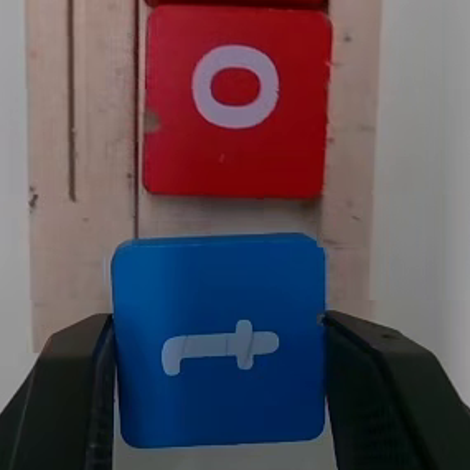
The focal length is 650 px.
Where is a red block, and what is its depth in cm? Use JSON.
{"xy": [236, 75], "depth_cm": 10.8}
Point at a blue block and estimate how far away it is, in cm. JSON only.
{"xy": [218, 332], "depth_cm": 9.4}
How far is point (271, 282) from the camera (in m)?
0.09
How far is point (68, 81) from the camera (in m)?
0.12
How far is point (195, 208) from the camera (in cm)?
12.0
